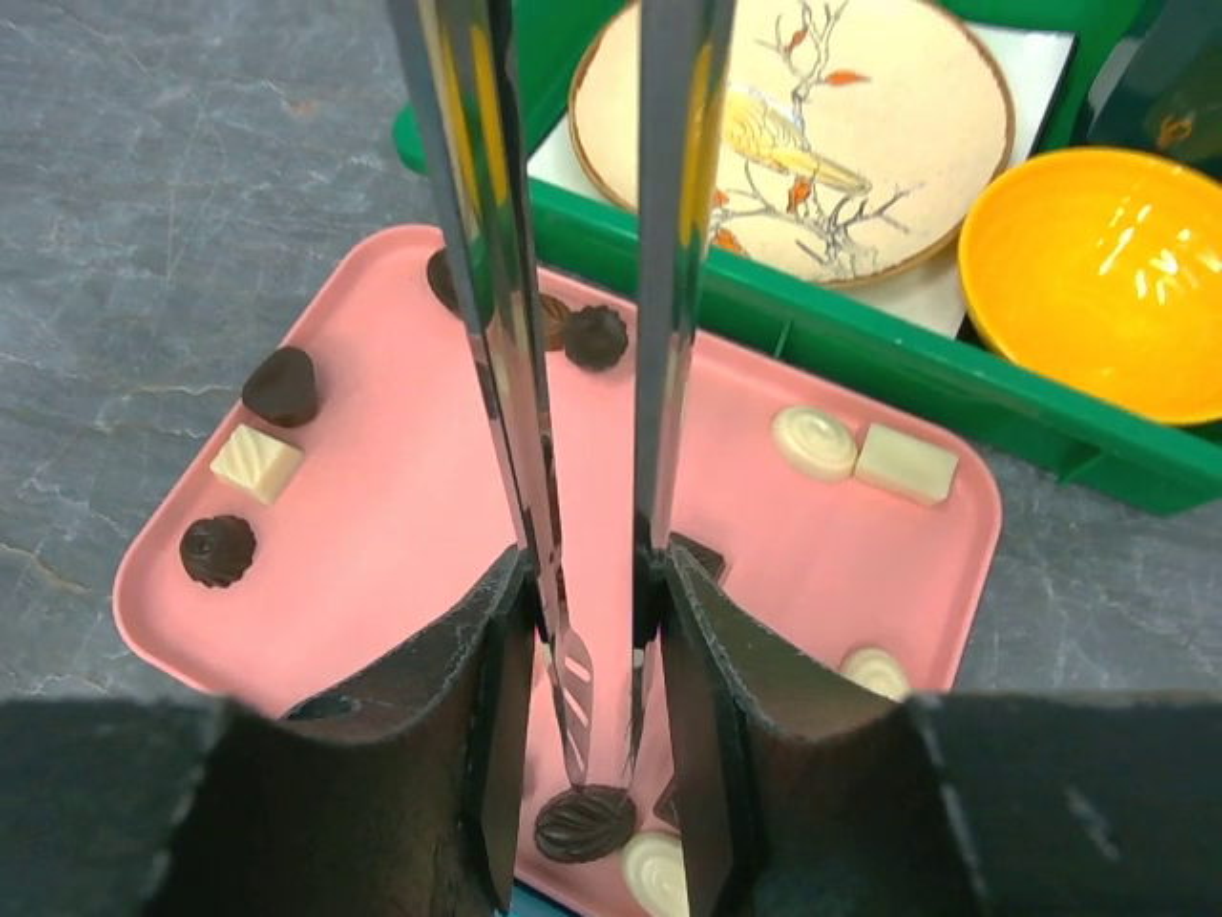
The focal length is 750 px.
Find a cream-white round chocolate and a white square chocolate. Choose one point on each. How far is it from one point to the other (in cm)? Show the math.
Cream-white round chocolate: pixel (816, 444), depth ~ 30.1 cm
White square chocolate: pixel (256, 463), depth ~ 30.4 cm
Gap across the image ~ 22.8 cm
Depth gap = 30.4 - 30.1 = 0.3 cm
Straight-line distance = sqrt(gap across the image**2 + depth gap**2) = sqrt(22.8**2 + 0.3**2) = 22.8 cm
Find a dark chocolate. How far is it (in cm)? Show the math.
Pixel: (218, 545)
Opposite edges: (217, 516), (217, 585)
Size in pixels = 585 - 516 = 69 px
Actual size ~ 2.7 cm
Distance from the camera = focal length * actual size / size in pixels = 750 * 2.7 / 69 = 29.3 cm
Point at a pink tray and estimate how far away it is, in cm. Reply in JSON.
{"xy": [846, 564], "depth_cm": 29.4}
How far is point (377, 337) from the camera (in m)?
0.342
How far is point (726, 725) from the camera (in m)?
0.071
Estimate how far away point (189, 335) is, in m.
0.349
